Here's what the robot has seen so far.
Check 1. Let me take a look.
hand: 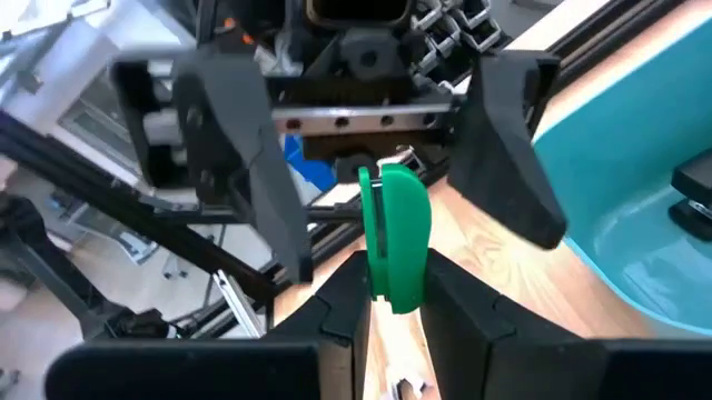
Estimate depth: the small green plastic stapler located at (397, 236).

Roughly 9 cm

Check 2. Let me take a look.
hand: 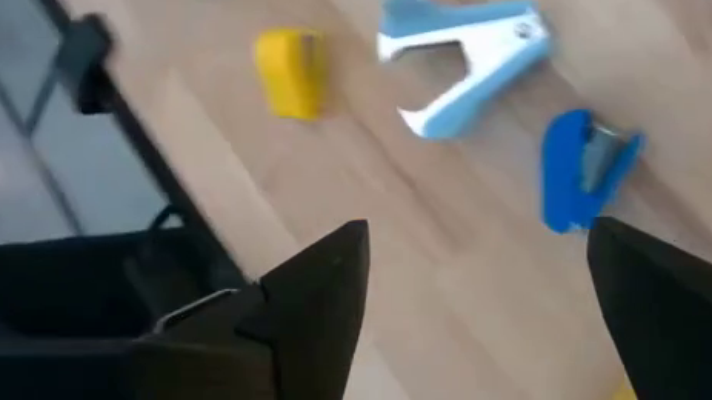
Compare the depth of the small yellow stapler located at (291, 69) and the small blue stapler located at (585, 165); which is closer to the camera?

The small blue stapler

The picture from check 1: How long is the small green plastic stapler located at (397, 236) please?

Roughly 4 cm

